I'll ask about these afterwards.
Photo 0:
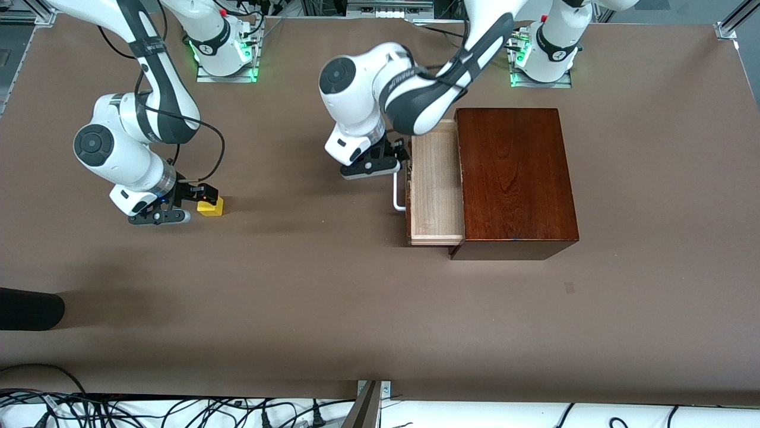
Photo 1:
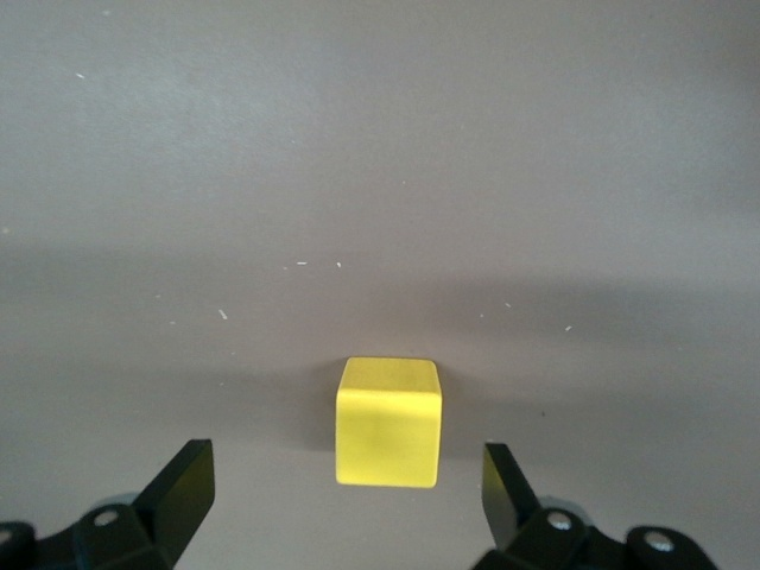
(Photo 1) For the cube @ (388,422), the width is 5.0 centimetres.
